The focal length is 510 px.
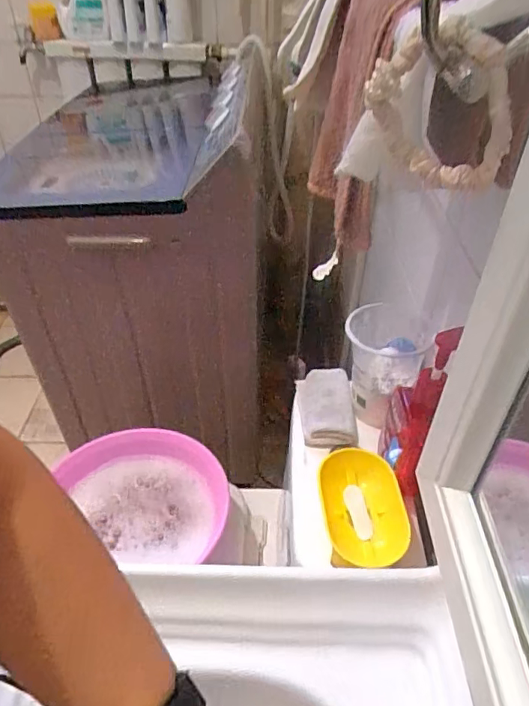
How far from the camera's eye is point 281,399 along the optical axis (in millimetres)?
1521

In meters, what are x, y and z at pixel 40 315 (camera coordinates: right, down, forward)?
(-0.525, -0.087, 1.196)

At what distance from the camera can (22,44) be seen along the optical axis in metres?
1.889

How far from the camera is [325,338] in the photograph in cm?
135.8

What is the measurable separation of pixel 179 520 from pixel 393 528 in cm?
41.6

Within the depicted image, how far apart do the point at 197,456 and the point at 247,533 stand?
18.6cm

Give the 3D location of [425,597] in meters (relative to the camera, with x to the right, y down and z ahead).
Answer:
(0.162, 0.247, 0.516)

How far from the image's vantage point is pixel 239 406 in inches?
61.74

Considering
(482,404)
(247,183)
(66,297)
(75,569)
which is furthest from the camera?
(66,297)

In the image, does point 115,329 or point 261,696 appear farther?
point 115,329

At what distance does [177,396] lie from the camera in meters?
1.536

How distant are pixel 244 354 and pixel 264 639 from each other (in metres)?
0.967

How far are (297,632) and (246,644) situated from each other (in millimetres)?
52

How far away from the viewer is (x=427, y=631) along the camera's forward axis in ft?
1.665

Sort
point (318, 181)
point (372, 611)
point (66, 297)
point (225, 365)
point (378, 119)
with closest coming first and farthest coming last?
point (378, 119) < point (318, 181) < point (372, 611) < point (66, 297) < point (225, 365)

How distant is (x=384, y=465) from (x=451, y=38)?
1.653 feet

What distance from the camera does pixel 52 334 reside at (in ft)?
4.043

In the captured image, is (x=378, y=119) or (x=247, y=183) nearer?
(x=378, y=119)

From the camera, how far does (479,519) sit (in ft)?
0.793

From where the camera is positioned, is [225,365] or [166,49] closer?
[225,365]

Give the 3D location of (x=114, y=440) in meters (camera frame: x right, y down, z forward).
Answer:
(-0.288, 0.167, 0.978)

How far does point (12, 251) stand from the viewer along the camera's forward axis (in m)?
1.062

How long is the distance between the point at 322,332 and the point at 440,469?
1.091 meters
